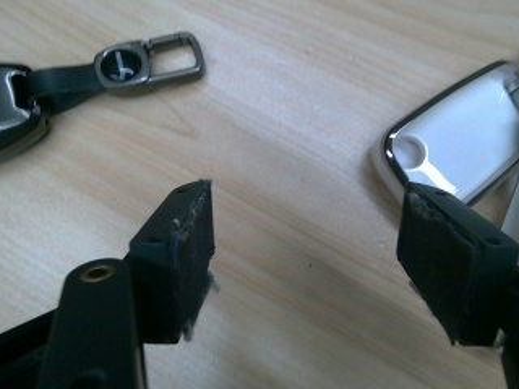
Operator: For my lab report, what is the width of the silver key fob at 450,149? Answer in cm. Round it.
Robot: ~4cm
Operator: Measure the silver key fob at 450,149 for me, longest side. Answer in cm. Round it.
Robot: ~6cm
